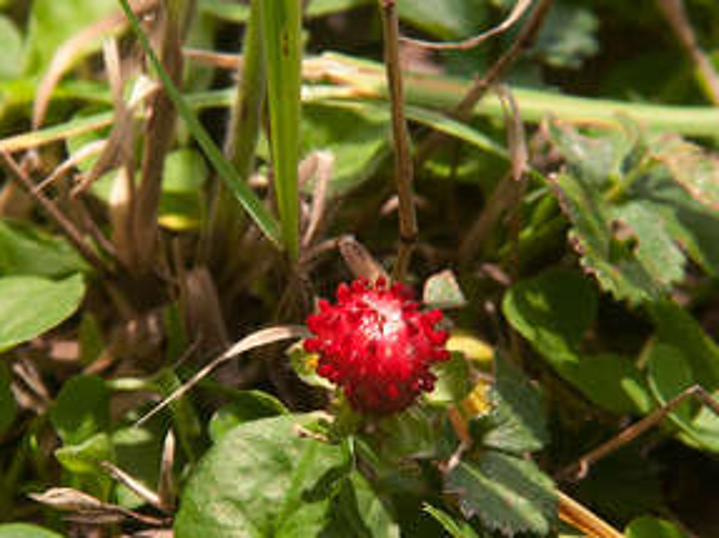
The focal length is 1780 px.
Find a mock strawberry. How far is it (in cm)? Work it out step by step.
Location: (377, 346)
Endpoints: (319, 301), (432, 386)
Size in the image = √((432 - 319)² + (386 - 301)²) = 141 px
Real size ≈ 1.1 cm
Distance = focal length × real size / size in the image = 1780 × 1.1 / 141 = 13.9 cm
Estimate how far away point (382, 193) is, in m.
0.166
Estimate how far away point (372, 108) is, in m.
0.166
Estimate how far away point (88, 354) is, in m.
0.162
